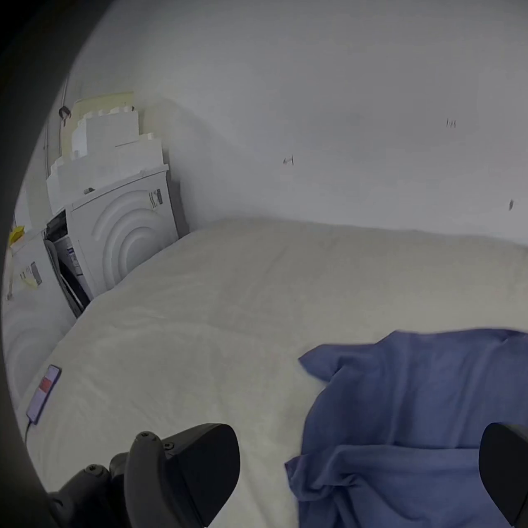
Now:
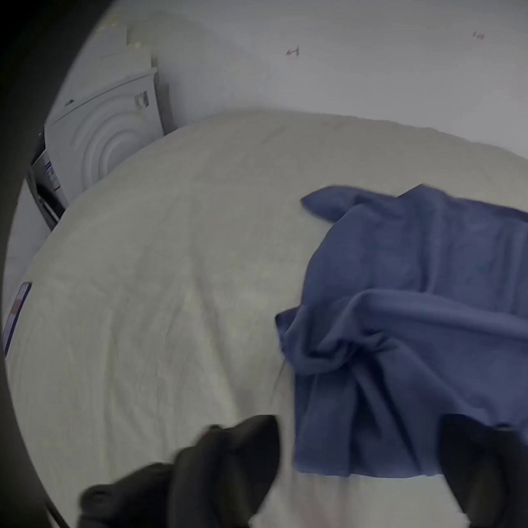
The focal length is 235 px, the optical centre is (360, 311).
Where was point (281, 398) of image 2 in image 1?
[290, 512]
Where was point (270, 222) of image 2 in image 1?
[275, 379]
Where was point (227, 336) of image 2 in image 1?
[253, 471]
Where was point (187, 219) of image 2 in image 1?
[210, 366]
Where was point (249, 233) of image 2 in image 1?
[261, 388]
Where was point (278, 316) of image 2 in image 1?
[286, 463]
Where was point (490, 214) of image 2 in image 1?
[457, 343]
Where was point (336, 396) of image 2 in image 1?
[323, 513]
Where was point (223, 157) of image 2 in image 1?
[232, 293]
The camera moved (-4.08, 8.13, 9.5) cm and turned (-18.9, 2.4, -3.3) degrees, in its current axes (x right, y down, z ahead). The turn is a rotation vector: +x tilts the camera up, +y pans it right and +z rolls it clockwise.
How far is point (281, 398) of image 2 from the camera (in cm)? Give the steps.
Same point in image 1: (290, 512)
Lens distortion: too large to triangulate
Depth ≈ 14.6 cm
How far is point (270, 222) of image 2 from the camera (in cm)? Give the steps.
Same point in image 1: (275, 379)
Lens distortion: too large to triangulate
Depth ≈ 23.3 cm
